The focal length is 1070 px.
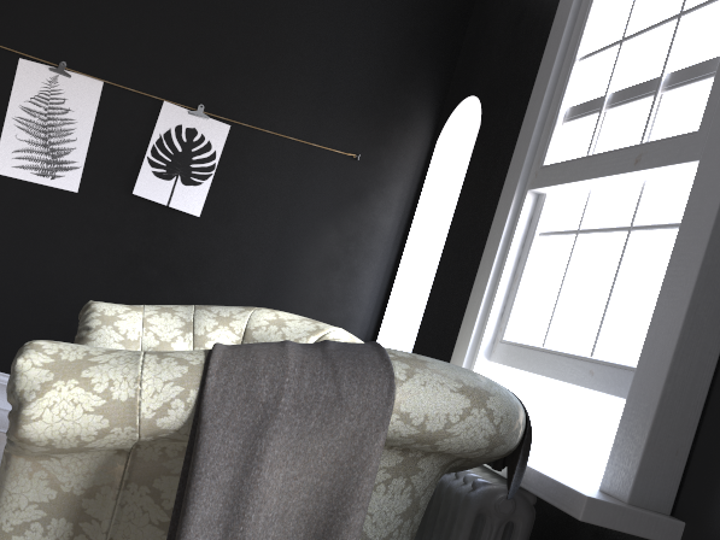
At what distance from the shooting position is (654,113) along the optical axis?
11.6ft

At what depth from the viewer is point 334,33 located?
6567mm

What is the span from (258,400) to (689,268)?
4.41ft

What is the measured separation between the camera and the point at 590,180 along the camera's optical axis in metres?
3.82

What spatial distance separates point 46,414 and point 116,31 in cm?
460

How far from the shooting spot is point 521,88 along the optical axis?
5295mm

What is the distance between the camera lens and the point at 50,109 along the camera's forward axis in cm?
623

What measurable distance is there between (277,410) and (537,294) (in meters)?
2.21

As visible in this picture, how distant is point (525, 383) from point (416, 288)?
2101mm

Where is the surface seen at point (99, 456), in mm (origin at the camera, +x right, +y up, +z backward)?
(-549, -393, -2249)

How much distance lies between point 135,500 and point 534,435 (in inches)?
102

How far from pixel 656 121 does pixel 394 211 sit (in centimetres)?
325

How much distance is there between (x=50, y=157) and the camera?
245 inches

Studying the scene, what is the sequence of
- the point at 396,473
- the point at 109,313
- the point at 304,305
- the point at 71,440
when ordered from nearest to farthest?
the point at 71,440 → the point at 396,473 → the point at 109,313 → the point at 304,305

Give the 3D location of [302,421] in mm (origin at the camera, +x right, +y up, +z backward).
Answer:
(-118, -309, -2170)

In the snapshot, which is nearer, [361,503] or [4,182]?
[361,503]

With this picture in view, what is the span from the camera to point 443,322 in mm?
5348

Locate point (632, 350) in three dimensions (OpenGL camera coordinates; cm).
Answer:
(84, -25, -327)

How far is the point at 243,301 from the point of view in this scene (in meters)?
6.46

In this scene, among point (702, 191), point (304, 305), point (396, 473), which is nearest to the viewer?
point (396, 473)

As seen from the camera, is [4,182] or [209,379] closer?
[209,379]

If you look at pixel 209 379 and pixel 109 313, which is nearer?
pixel 209 379

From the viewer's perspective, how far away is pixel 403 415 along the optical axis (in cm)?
225
